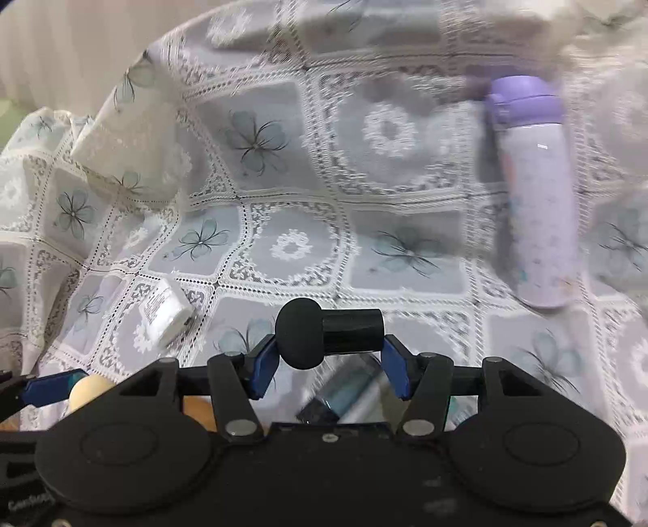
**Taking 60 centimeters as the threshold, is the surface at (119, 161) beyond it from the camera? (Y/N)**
N.

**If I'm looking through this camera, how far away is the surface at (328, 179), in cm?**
The depth is 25.7 centimeters.

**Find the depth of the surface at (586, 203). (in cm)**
The depth is 19.4 centimeters.

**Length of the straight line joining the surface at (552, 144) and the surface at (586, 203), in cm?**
Looks like 7.6 centimeters.

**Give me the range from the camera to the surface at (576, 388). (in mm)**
Its depth is about 164 millimeters.

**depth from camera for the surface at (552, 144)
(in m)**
Somewhere near 0.168 meters.

